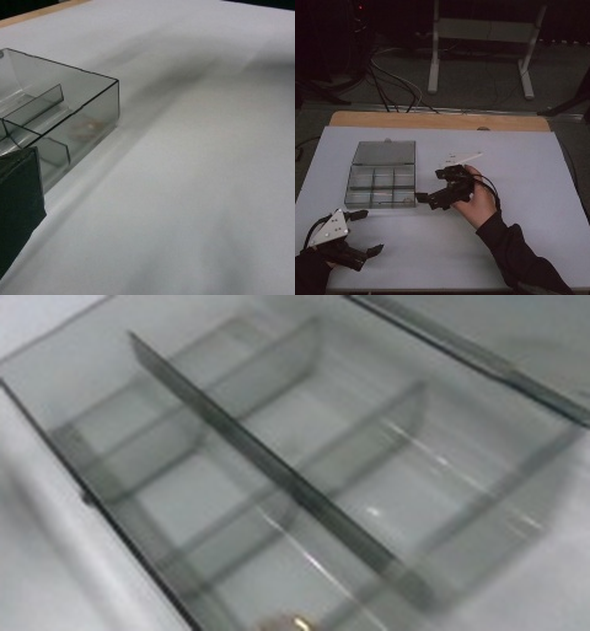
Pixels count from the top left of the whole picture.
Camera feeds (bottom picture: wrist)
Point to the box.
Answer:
[305, 447]

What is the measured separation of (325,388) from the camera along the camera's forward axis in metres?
0.293

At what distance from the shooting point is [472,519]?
18.9cm

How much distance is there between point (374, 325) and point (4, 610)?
0.574 ft

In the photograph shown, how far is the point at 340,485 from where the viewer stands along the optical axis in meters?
0.252

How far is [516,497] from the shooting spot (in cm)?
19.9

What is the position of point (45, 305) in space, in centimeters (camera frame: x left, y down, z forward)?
(13.9, -8.8, 37.5)

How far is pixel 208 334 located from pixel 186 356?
0.053 feet

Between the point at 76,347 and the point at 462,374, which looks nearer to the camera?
the point at 462,374

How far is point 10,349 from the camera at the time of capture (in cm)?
35.2

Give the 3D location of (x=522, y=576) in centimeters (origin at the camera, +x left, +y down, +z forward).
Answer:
(-7.2, 3.6, 22.4)

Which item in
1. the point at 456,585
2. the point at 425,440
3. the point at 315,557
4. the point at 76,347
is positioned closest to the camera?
the point at 456,585

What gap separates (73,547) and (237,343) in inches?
4.88

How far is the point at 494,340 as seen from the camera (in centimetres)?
29.9

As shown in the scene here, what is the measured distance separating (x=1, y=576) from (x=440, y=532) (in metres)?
0.169

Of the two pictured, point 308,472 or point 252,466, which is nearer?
point 308,472

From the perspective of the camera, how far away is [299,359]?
0.292 metres

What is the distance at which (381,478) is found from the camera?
25.7 cm
